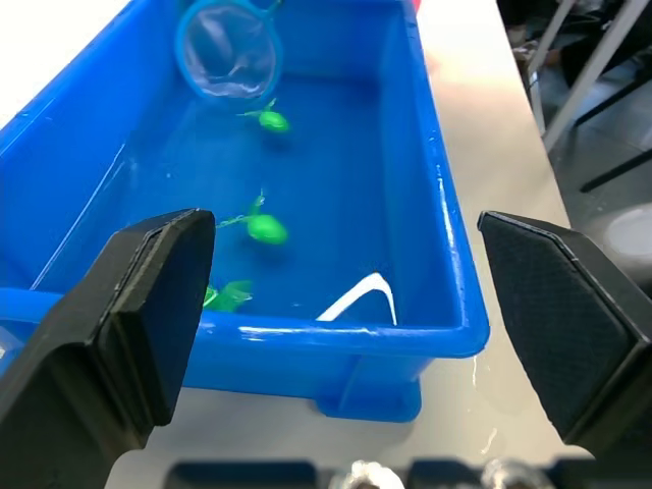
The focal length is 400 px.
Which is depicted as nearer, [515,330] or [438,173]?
[515,330]

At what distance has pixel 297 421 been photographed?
18.8cm

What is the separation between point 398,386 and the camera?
0.571 ft

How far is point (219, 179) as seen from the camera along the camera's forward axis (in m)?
0.258

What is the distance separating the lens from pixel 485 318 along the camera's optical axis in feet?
0.453

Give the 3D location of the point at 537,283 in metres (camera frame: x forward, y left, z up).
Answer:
(0.076, -0.041, -0.008)

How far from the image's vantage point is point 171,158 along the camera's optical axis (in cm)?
26.7

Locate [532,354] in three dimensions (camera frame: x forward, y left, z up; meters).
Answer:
(0.077, -0.041, -0.022)

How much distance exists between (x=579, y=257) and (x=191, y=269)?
0.233ft

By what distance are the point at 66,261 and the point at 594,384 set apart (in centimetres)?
22.5

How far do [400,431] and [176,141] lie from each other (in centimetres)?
22.8

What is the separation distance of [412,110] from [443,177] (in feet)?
0.207

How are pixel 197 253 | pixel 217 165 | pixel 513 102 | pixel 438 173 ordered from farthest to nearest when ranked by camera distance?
1. pixel 513 102
2. pixel 217 165
3. pixel 438 173
4. pixel 197 253

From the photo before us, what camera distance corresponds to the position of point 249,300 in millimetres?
208

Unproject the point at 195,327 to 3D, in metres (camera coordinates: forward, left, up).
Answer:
(0.082, 0.026, -0.017)

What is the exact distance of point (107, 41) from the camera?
0.228 meters

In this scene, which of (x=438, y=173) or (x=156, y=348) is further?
(x=438, y=173)

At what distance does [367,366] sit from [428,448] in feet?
0.221

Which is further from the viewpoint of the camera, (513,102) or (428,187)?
(513,102)

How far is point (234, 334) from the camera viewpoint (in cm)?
12.8

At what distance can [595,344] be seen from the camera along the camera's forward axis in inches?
2.42

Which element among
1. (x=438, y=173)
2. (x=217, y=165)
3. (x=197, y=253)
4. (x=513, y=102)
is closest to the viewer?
(x=197, y=253)
